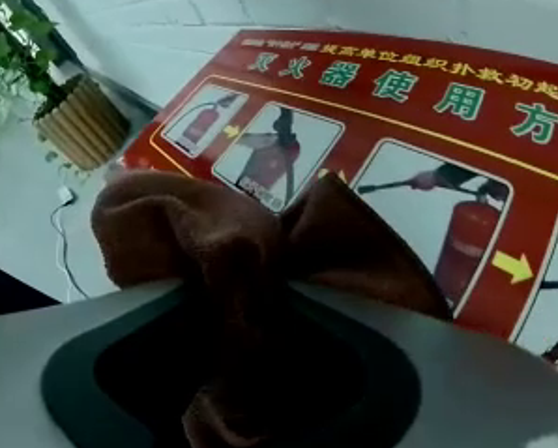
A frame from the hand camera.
Q: Check if the spot at column 474, row 248 is closer to camera than the spot at column 94, row 124. Yes or no?
A: Yes
Q: Can you tell how far the spot at column 158, row 98 is from the camera, in millimeters?
A: 928 mm
Q: Is the spot at column 474, row 278 less than 200 mm from the camera? Yes or no?
A: Yes
Q: how far past the spot at column 135, row 45 is the spot at column 15, row 169, depth-wise
[millimeters]
A: 931 mm
